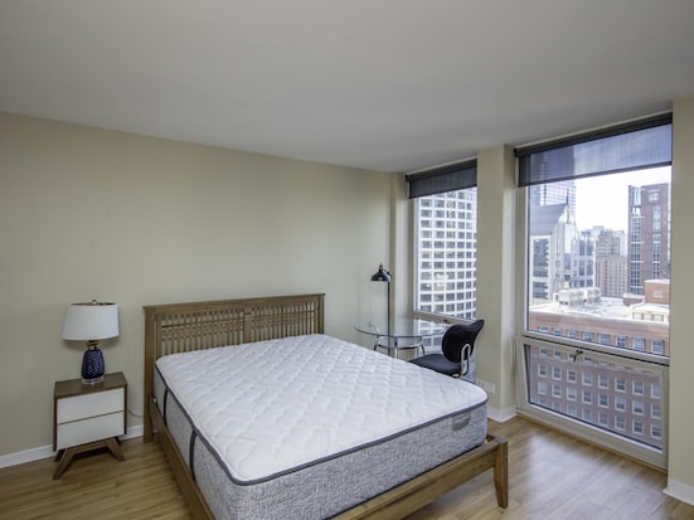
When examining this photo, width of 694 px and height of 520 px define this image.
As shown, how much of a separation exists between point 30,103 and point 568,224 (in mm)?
4267

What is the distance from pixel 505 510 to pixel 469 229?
271cm

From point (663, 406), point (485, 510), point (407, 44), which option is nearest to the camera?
point (407, 44)

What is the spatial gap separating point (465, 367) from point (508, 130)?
6.81ft

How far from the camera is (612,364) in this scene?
3.05 meters

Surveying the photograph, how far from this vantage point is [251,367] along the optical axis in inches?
121

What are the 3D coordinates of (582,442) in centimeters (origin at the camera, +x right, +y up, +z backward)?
(197, -152, -317)

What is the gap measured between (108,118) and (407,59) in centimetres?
237

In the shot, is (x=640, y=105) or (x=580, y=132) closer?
(x=640, y=105)

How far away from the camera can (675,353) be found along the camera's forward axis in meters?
2.48

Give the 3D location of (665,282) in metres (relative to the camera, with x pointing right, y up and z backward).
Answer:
(2.31, -0.16, -2.73)

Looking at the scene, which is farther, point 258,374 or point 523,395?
point 523,395

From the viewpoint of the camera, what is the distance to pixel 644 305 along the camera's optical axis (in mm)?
2851

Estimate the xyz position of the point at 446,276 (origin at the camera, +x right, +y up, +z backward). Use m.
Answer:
(1.20, -0.20, -4.64)

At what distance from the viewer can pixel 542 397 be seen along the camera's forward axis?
3601mm

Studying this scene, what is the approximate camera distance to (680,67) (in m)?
2.01

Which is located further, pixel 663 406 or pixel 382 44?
pixel 663 406

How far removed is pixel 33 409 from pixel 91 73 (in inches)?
98.8

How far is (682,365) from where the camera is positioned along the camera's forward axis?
245 centimetres

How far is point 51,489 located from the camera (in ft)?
8.73

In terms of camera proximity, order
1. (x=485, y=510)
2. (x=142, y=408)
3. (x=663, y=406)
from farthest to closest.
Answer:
(x=142, y=408)
(x=663, y=406)
(x=485, y=510)

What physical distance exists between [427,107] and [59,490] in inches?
140

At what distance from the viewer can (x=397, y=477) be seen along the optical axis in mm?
2007
